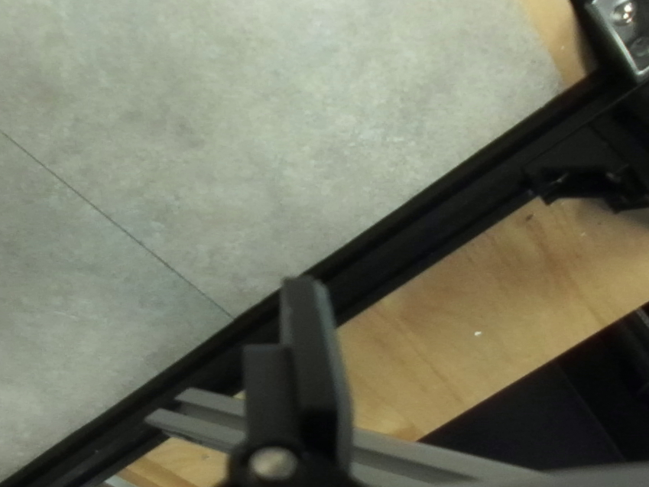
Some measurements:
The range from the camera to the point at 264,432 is 0.12 m.
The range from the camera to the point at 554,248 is 0.37 m.
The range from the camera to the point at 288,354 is 0.12 m.
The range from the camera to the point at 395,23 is 0.28 m.
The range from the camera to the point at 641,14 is 0.29 m.
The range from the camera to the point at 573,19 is 0.30 m.
